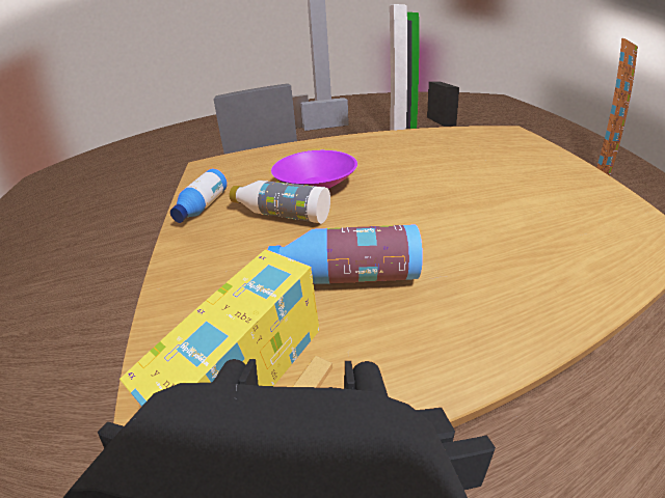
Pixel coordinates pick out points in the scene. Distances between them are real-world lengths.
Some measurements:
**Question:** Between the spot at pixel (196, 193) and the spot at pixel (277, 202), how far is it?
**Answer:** 0.157 m

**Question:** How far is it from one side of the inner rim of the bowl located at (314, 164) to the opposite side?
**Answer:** 0.149 m

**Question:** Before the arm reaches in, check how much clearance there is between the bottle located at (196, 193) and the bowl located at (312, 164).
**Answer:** 0.094 m

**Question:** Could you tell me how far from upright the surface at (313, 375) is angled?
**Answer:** 90 degrees

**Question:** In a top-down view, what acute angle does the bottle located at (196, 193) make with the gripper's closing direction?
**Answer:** 74 degrees

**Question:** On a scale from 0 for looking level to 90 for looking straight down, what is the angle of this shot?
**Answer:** 38 degrees

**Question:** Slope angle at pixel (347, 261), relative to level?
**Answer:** 64 degrees

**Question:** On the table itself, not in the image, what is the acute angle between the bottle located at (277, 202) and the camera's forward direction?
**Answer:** 66 degrees

